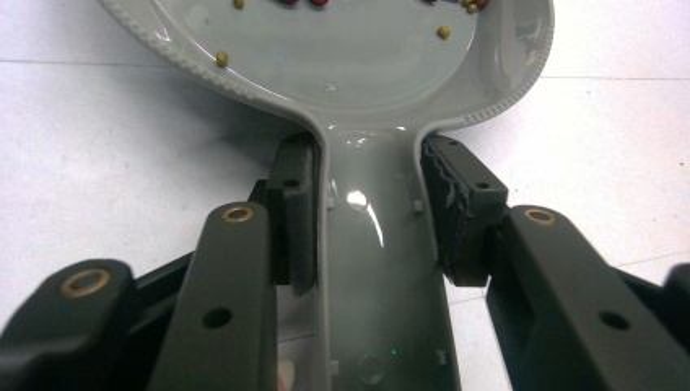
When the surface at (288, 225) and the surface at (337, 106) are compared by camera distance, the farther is the surface at (337, 106).
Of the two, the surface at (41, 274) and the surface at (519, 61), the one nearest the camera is the surface at (41, 274).
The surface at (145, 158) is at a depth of 4.2 inches.
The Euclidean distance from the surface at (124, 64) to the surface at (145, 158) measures 1.4 inches.
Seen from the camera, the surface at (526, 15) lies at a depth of 5.0 inches.
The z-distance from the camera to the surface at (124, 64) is 4.5 inches.
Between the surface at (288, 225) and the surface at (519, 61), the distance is 3.8 inches.
